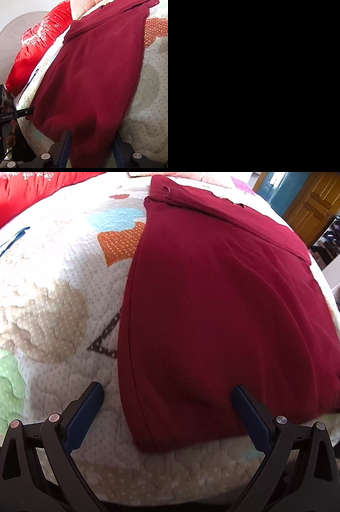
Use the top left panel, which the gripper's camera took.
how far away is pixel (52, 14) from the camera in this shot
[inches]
30.6in
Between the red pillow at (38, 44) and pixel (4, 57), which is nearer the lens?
the red pillow at (38, 44)
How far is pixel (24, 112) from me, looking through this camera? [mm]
272mm
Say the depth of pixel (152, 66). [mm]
120mm
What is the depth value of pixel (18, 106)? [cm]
55.4cm
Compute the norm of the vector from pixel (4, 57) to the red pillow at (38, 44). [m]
1.092m
